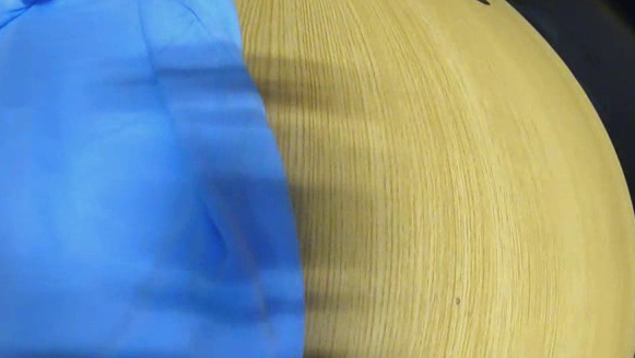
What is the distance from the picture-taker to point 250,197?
150 mm

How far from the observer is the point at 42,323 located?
10.2 cm

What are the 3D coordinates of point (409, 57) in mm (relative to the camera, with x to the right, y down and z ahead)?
(75, -105, 244)

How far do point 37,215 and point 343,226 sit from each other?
0.467 ft

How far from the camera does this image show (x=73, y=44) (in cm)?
17.0

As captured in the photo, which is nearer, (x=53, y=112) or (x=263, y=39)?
(x=53, y=112)

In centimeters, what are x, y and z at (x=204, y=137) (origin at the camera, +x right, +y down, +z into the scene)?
(-5.0, -2.3, 15.7)

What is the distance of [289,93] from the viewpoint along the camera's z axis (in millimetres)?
191

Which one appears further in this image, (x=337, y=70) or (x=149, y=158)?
(x=337, y=70)

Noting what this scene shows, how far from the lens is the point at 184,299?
0.125 m

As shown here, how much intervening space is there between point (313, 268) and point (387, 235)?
43mm

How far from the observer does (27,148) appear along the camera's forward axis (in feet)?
0.429

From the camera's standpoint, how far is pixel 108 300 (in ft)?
0.378

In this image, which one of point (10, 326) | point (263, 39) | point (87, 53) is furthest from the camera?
point (263, 39)

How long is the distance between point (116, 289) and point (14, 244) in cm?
5.8

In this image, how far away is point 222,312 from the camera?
0.127 meters

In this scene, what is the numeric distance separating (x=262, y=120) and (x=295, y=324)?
0.108 m

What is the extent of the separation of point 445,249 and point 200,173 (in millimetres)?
128

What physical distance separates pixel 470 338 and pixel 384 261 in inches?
2.80

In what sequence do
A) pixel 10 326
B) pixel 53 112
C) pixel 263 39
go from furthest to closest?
pixel 263 39
pixel 53 112
pixel 10 326

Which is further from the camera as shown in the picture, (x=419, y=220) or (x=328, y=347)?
(x=419, y=220)

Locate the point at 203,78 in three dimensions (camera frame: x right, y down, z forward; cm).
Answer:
(-5.4, -6.3, 17.5)

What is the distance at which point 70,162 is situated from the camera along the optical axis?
0.134m
